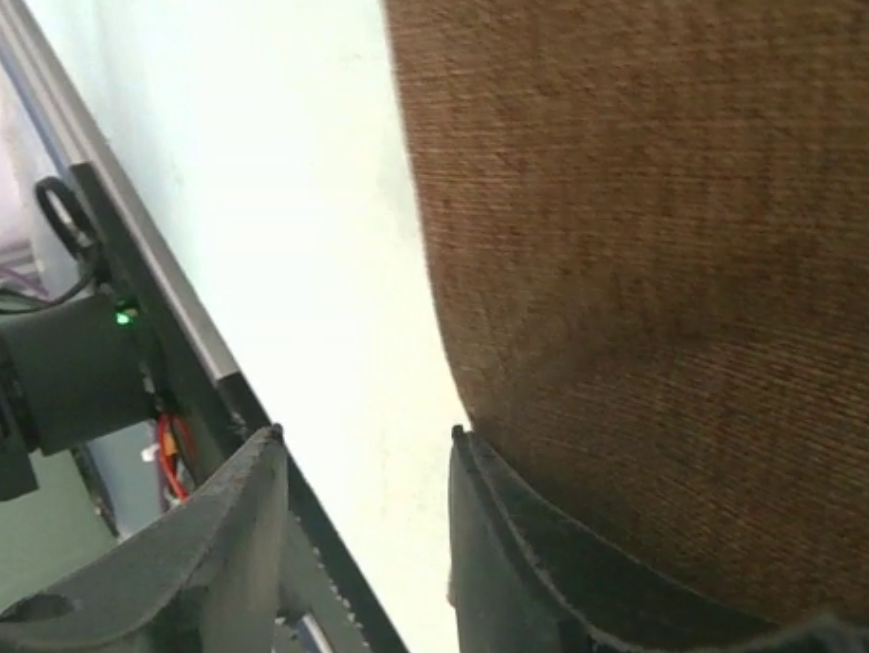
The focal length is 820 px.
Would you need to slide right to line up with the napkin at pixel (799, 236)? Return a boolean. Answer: true
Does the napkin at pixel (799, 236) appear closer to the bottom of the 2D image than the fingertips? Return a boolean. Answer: false
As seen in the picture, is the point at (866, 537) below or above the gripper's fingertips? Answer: below
